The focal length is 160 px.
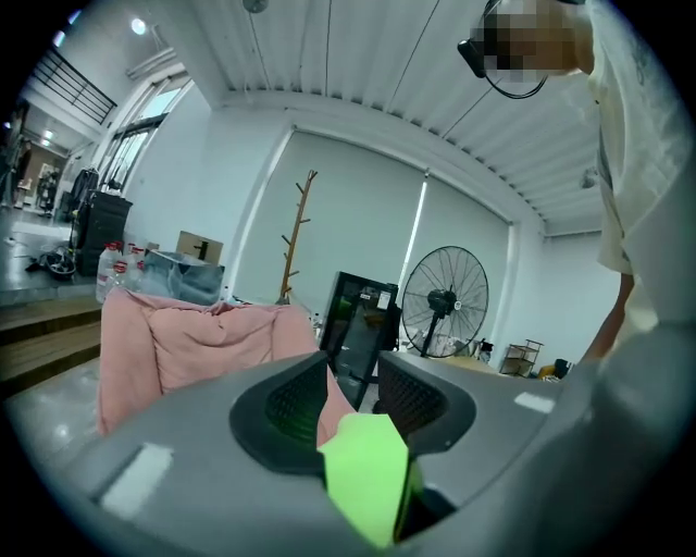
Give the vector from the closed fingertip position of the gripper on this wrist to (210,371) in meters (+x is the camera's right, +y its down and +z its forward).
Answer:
(-0.363, 0.194, 0.197)

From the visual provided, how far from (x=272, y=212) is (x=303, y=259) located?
0.594 m

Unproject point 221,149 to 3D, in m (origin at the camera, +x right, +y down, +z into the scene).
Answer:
(-1.387, -1.358, 1.236)

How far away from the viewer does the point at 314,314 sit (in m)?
1.556

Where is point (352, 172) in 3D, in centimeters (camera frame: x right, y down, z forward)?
(3.6, -112.9, 163.5)

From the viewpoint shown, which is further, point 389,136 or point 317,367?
point 389,136

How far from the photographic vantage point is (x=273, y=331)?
1.725ft

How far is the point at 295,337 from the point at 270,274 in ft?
3.930

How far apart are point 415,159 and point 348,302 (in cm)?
187.1

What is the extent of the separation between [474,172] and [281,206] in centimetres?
237.4

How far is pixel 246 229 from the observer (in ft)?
4.810

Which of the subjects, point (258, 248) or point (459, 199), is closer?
point (258, 248)

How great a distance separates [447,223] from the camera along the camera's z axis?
5.967ft

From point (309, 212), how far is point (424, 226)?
1299mm

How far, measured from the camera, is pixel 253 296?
5.016 feet

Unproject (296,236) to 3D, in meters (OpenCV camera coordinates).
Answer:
(-0.362, -0.260, 1.071)

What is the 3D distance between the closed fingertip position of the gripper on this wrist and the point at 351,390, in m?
1.113

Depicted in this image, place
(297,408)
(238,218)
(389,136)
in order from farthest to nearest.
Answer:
1. (389,136)
2. (238,218)
3. (297,408)

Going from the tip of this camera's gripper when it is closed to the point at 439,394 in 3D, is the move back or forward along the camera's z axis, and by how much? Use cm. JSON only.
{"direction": "back", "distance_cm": 6.0}

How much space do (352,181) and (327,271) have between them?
3.330 ft

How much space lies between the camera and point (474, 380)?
0.049 m

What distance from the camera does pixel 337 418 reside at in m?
0.401

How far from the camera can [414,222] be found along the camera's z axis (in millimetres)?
1755

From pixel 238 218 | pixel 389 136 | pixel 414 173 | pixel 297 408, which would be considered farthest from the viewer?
pixel 414 173

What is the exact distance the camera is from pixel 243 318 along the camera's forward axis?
432 mm

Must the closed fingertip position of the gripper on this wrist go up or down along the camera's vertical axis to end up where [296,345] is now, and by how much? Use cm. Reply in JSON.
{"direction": "down", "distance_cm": 18.9}

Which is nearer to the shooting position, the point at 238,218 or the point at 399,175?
the point at 238,218
